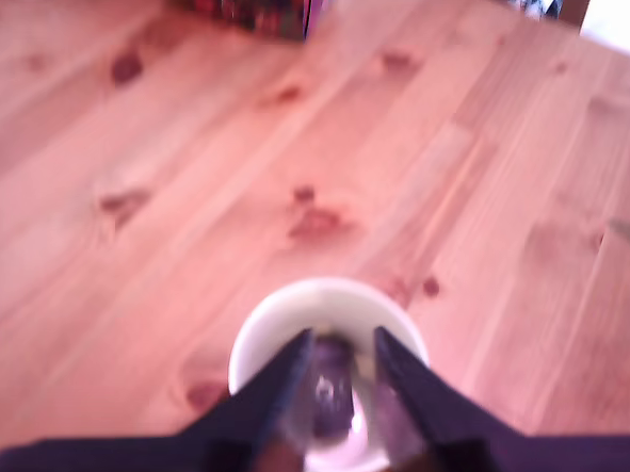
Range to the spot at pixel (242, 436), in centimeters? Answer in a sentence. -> Relative to the camera, the spot at pixel (242, 436) sits at a depth of 7.5 cm.
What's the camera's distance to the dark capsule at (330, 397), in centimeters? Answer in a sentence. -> The dark capsule at (330, 397) lies at roughly 23.2 cm from the camera.
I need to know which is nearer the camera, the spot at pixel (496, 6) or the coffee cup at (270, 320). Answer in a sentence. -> Between the spot at pixel (496, 6) and the coffee cup at (270, 320), the lens is nearest to the coffee cup at (270, 320).
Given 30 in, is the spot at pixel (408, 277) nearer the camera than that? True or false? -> true
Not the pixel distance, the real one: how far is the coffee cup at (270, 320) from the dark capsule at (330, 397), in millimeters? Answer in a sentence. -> Measured point to point, the coffee cup at (270, 320) and the dark capsule at (330, 397) are 51 mm apart.
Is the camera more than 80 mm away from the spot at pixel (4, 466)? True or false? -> false
